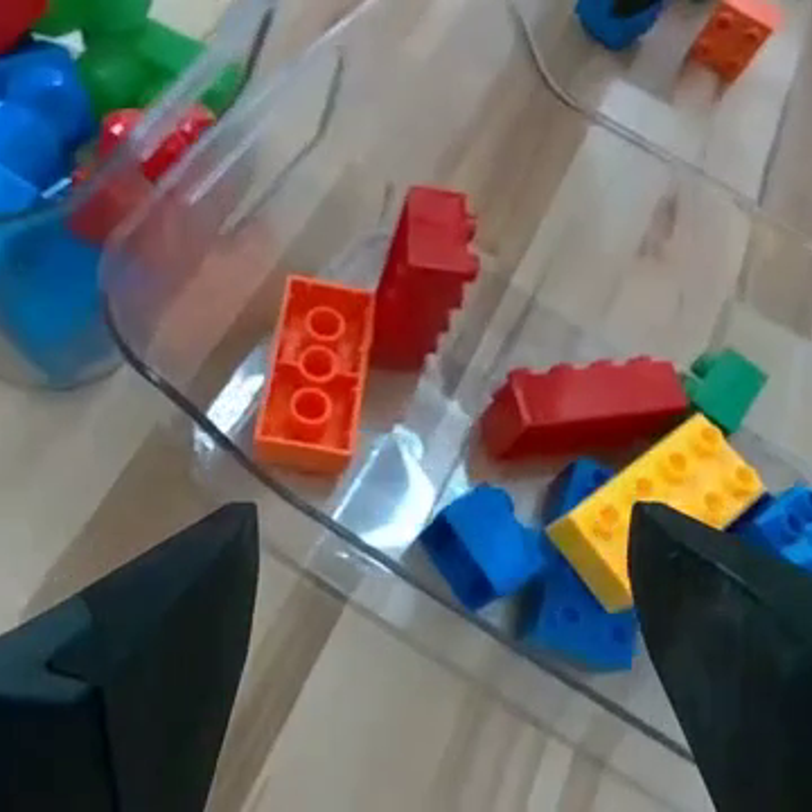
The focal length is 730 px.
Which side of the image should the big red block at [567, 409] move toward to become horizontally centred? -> left
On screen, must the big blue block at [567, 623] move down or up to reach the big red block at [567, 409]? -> up
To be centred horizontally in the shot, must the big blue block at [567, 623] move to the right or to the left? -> left
